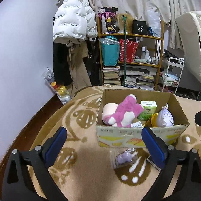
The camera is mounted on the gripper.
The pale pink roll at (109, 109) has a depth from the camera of 11 inches.
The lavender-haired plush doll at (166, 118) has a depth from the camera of 8 inches.
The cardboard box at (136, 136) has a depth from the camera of 8 inches.
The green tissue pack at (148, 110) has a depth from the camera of 11 inches.
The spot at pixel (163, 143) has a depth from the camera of 3 inches.
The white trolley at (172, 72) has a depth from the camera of 34 inches.
